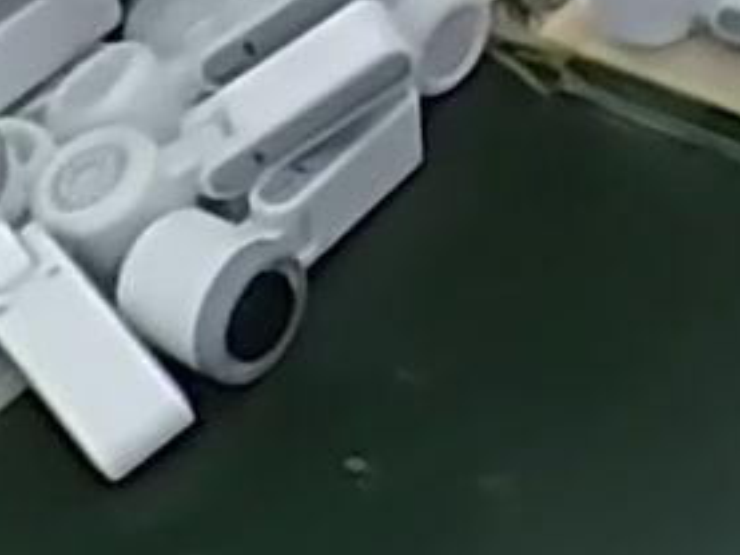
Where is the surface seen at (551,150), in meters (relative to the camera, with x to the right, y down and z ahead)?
(0.083, -0.058, 0.800)

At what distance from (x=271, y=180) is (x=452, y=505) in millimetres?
157

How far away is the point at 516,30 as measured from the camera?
84.9cm

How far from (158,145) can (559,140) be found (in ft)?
0.615

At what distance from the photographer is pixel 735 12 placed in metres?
0.811

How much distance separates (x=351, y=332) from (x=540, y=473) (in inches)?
4.08

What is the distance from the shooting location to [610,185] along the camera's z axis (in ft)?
2.578

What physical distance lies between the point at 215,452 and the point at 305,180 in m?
0.120

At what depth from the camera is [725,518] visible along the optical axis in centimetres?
64.4

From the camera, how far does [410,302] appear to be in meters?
0.739

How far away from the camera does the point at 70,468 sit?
682 mm

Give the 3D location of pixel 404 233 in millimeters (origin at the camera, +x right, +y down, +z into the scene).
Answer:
(15, -19, 769)

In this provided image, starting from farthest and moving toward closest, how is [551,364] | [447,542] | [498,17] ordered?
[498,17] > [551,364] > [447,542]

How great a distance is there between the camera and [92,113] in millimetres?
769

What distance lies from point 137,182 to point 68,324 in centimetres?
7.0

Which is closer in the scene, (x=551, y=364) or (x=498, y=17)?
(x=551, y=364)

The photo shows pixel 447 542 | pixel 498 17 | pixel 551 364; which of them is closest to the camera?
pixel 447 542

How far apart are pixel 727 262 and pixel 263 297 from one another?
20.3cm

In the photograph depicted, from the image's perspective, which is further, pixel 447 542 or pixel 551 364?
pixel 551 364

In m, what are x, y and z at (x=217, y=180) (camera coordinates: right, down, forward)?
(-0.063, -0.041, 0.739)

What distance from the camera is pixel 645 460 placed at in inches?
26.35

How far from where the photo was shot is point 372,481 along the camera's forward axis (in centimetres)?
67.1
